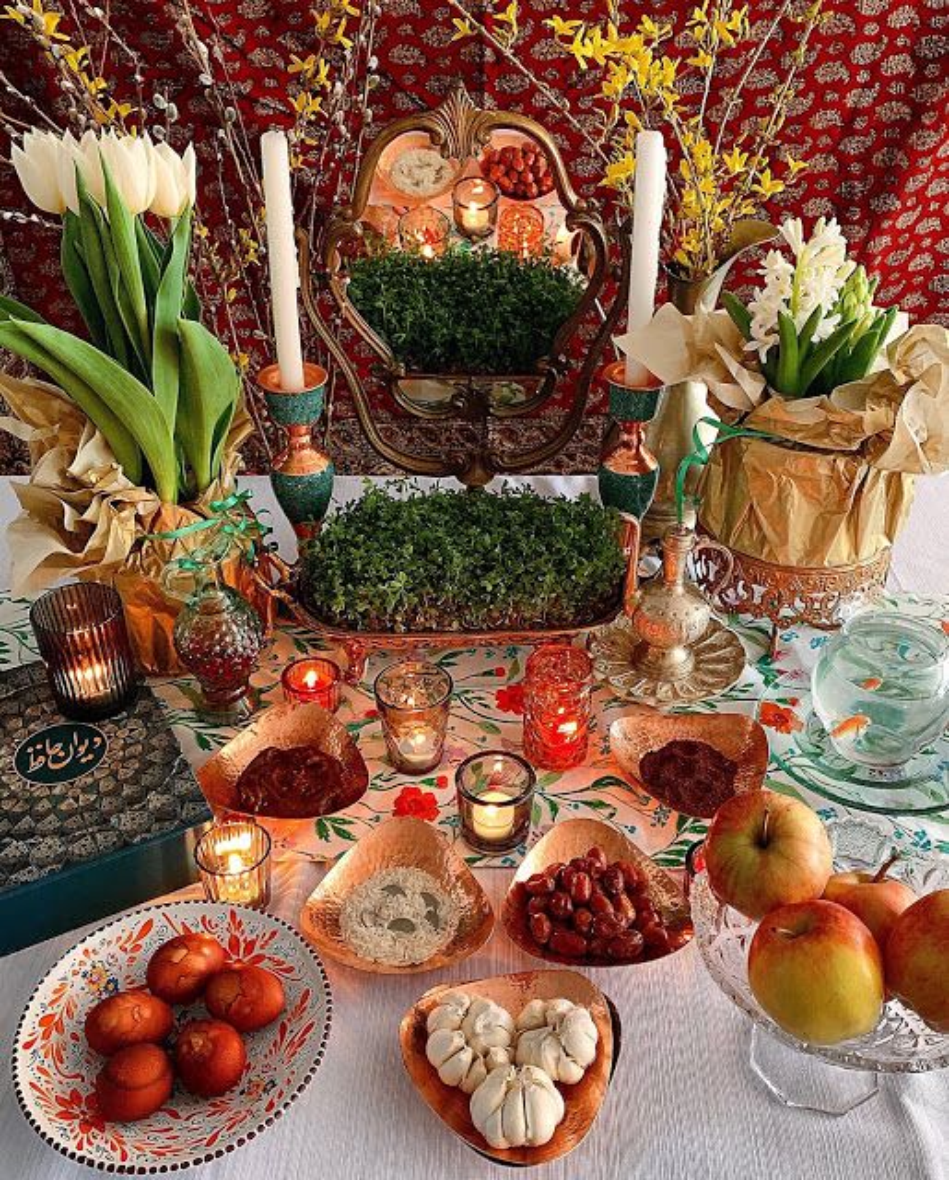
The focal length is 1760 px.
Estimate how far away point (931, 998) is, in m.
1.056
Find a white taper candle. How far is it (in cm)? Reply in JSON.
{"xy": [282, 259], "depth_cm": 142.3}
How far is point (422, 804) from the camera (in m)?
1.350
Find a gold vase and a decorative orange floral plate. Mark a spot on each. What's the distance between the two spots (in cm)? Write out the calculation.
Gold vase: pixel (691, 393), depth: about 158.1 cm
Decorative orange floral plate: pixel (187, 1116), depth: about 109.9 cm
Offset in the image plane: about 62.7 cm
Depth offset = 158.1 - 109.9 = 48.2 cm
Distance = sqrt(offset in the image plane^2 + depth offset^2) = sqrt(62.7^2 + 48.2^2) = 79.1 cm
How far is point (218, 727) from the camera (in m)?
1.431
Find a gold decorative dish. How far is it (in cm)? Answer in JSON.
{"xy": [515, 1002], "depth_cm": 116.7}
